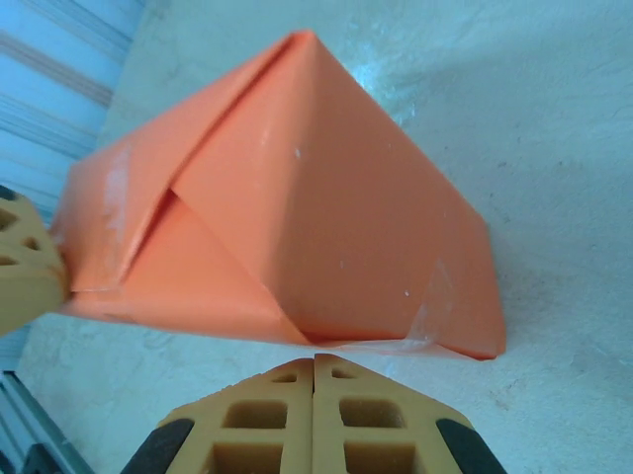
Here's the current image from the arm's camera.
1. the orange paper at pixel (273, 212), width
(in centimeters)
~6.8 centimeters.
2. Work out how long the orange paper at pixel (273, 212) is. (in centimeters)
~16.7 centimeters.
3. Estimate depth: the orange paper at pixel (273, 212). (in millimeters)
~76 millimeters.
